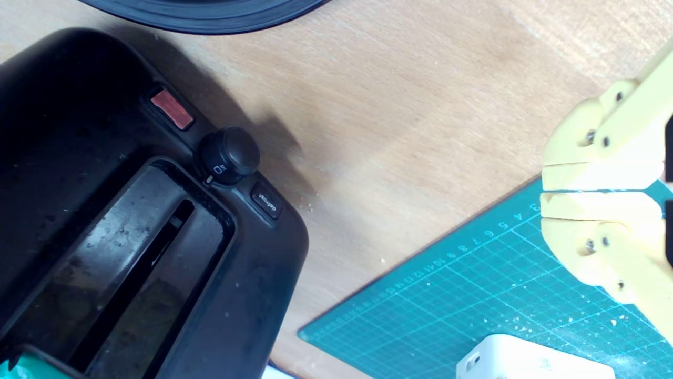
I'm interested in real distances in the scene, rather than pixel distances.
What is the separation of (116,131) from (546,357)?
0.442 m

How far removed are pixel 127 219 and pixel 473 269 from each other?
0.293 meters

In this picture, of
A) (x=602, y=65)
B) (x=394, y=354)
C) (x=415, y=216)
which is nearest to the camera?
(x=602, y=65)

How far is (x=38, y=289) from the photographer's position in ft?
0.578

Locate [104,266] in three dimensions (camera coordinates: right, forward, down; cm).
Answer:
(-11.2, 20.1, 3.7)

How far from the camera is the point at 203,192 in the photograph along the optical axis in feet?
0.838

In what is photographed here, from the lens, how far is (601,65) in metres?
0.223

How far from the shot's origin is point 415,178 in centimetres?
31.5

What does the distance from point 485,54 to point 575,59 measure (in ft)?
0.163

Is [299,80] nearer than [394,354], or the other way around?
[299,80]

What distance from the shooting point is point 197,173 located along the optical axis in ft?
0.846

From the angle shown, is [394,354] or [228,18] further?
[394,354]

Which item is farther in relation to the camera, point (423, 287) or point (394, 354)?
point (394, 354)

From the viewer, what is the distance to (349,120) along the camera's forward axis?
29.4 cm

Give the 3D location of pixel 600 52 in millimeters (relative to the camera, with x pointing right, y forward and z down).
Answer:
(155, 218, -80)

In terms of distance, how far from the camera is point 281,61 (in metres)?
0.276

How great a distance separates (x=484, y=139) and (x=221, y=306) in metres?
0.209

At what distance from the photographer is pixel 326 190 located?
35.2 centimetres

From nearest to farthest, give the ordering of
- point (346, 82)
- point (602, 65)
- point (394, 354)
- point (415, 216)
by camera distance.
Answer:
point (602, 65)
point (346, 82)
point (415, 216)
point (394, 354)

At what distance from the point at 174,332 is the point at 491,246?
0.850 feet

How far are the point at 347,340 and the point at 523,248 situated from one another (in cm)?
28.3

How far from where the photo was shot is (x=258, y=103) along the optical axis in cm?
30.7

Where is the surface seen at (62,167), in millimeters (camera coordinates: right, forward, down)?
(-133, 200, -14)
